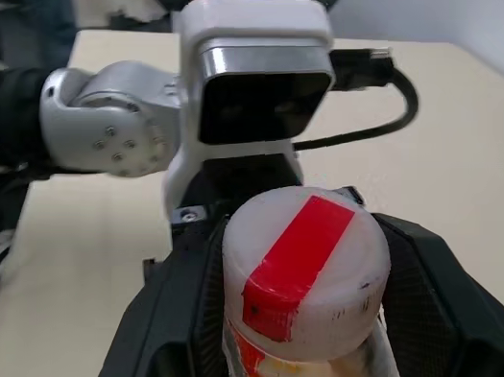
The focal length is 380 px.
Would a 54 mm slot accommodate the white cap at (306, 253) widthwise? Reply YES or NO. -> YES
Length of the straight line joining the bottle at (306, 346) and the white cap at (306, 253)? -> Somewhere around 19 mm.
